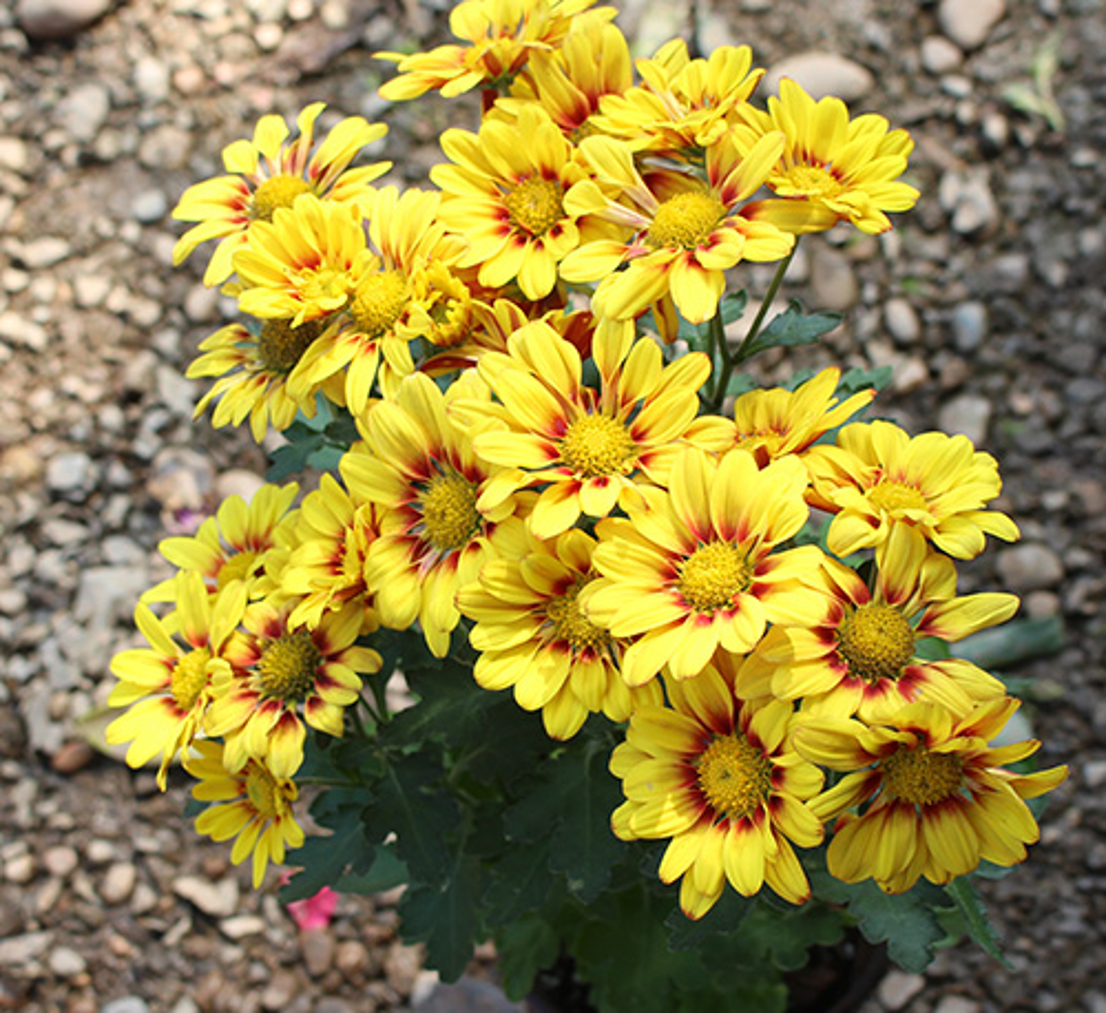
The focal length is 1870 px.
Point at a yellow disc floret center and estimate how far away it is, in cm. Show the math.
Pixel: (735, 777)
Edges: (724, 735), (744, 815)
Size in pixels = √((744 − 724)² + (815 − 735)²) = 82 px
Actual size ≈ 1.7 cm
Depth = focal length × actual size / size in pixels = 1870 × 1.7 / 82 = 38.8 cm
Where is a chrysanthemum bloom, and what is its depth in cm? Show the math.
Pixel: (423, 509)
Edges: (414, 374), (436, 655)
Size in pixels = √((436 − 414)² + (655 − 374)²) = 282 px
Actual size ≈ 5.9 cm
Depth = focal length × actual size / size in pixels = 1870 × 5.9 / 282 = 39.1 cm
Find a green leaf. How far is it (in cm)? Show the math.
Pixel: (445, 918)
Edges: (443, 978), (458, 857)
Size in pixels = √((458 − 443)² + (978 − 857)²) = 122 px
Actual size ≈ 3.1 cm
Depth = focal length × actual size / size in pixels = 1870 × 3.1 / 122 = 47.5 cm
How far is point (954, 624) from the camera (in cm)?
37.2
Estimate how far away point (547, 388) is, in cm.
38.4
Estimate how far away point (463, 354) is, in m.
0.40
